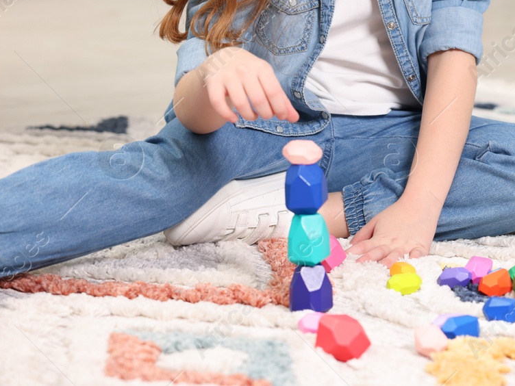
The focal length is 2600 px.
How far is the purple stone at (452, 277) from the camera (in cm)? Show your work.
Edge pixels: (437, 278), (471, 277)
Actual size ≈ 3.3 cm
Size in pixels = √((471 - 437)² + (278 - 277)²) = 34 px
Distance = focal length · actual size / size in pixels = 2600 · 3.3 / 34 = 252.4 cm
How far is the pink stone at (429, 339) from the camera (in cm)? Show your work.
Edge pixels: (414, 339), (448, 339)
Actual size ≈ 3.1 cm
Size in pixels = 448 - 414 = 34 px
Distance = focal length · actual size / size in pixels = 2600 · 3.1 / 34 = 237.1 cm
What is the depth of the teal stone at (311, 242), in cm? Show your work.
Edge pixels: (308, 214), (308, 265)
Actual size ≈ 4.7 cm
Size in pixels = 265 - 214 = 51 px
Distance = focal length · actual size / size in pixels = 2600 · 4.7 / 51 = 239.6 cm
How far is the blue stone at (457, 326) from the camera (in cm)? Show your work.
Edge pixels: (440, 327), (479, 325)
Actual size ≈ 3.5 cm
Size in pixels = √((479 - 440)² + (327 - 325)²) = 39 px
Distance = focal length · actual size / size in pixels = 2600 · 3.5 / 39 = 233.3 cm
